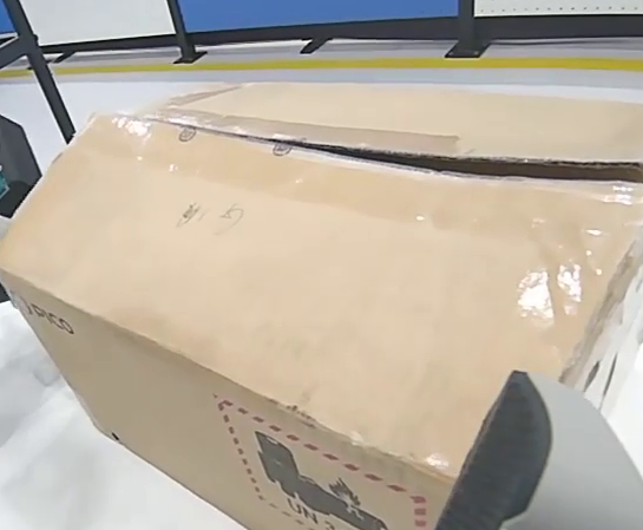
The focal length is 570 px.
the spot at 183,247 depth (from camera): 10.4 inches.
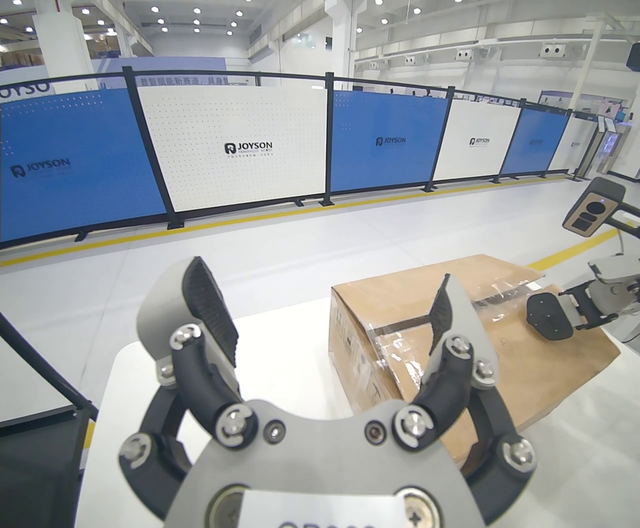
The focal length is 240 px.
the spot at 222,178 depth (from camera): 83.6 inches.
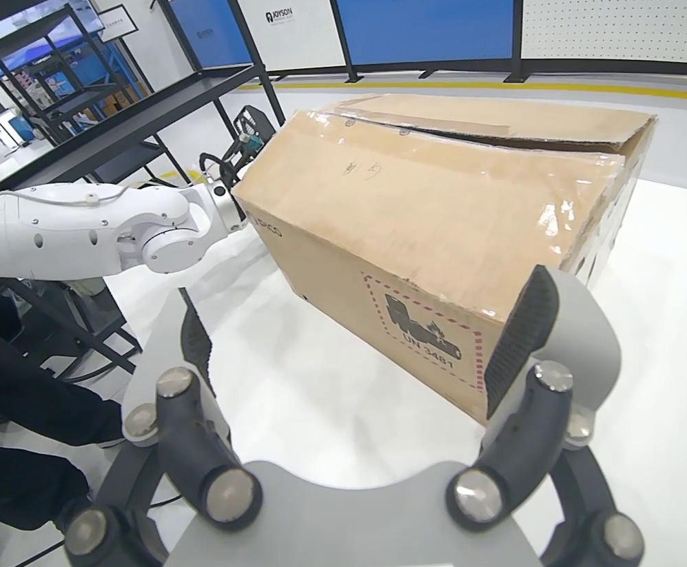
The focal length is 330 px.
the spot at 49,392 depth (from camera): 31.2 inches.
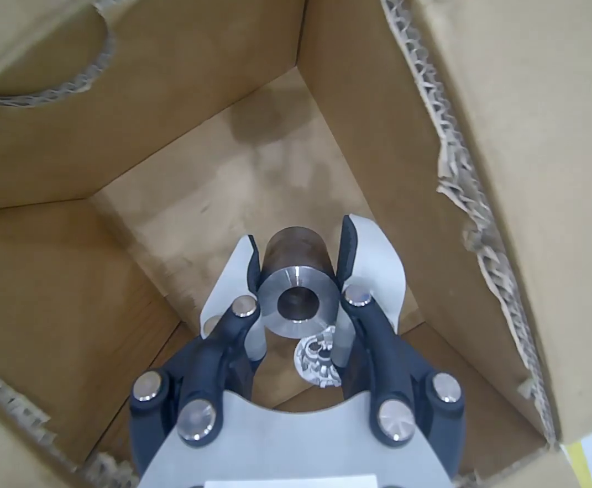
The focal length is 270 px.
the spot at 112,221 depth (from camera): 9.9 inches.
